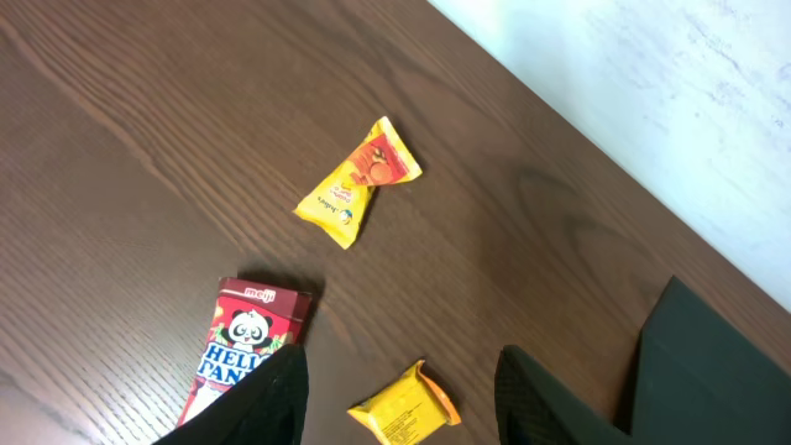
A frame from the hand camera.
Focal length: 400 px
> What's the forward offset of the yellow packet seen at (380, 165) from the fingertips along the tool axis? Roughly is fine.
296 mm
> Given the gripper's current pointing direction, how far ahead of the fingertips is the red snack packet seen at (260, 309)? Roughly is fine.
186 mm
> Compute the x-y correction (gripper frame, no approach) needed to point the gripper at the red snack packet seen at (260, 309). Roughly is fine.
111 mm to the left / 131 mm down
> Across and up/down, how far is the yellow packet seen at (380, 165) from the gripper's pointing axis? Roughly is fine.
18 mm to the left / 46 mm down
